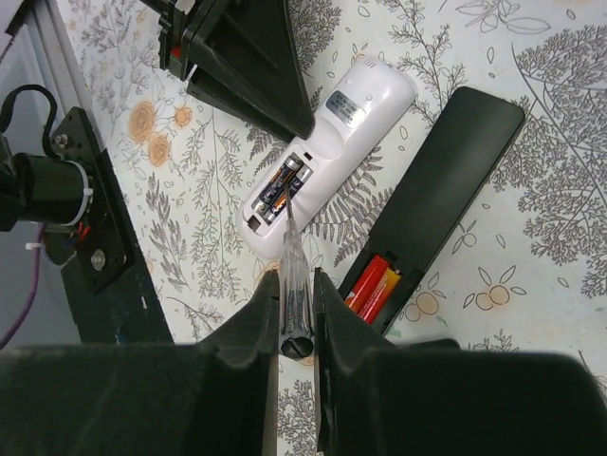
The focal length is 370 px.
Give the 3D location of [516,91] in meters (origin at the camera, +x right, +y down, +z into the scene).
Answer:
(0.110, -0.073, 0.191)

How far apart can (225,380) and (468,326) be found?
0.598ft

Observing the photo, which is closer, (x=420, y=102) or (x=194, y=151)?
(x=420, y=102)

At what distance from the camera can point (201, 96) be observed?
0.244 meters

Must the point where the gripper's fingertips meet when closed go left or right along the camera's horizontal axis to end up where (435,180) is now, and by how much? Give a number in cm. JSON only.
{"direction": "right", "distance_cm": 7.1}

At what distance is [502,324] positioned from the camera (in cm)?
18.7

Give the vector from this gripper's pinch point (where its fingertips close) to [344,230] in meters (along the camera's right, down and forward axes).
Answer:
(0.027, -0.020, 0.085)

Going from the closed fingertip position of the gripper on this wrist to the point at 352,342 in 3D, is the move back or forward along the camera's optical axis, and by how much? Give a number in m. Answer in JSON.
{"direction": "back", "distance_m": 0.069}

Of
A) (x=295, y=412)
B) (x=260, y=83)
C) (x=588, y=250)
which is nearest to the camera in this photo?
(x=588, y=250)

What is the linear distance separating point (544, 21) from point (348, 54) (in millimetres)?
108

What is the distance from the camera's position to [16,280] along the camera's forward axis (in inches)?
17.80

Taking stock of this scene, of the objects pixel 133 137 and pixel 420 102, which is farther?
pixel 133 137

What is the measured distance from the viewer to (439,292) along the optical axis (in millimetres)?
203

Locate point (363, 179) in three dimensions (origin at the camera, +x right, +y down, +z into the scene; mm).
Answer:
(37, -33, 230)

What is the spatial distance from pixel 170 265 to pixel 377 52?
0.226 meters

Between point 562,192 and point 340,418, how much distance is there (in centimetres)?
17.6

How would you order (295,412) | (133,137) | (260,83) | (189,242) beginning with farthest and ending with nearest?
(133,137) > (189,242) > (295,412) > (260,83)

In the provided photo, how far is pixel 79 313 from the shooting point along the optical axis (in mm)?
378

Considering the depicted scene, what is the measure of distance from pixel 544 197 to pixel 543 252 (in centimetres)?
2.7

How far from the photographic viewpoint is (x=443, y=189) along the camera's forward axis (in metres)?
0.194

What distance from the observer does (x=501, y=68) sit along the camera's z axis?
0.195 m

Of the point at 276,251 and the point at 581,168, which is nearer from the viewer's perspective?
the point at 581,168

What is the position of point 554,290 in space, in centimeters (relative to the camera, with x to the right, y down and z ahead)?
(12.0, 2.8, 17.7)

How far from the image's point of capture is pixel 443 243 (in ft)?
0.642

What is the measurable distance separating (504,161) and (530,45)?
60 mm

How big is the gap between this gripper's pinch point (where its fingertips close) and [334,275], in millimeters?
90

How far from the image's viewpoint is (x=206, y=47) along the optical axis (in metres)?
0.185
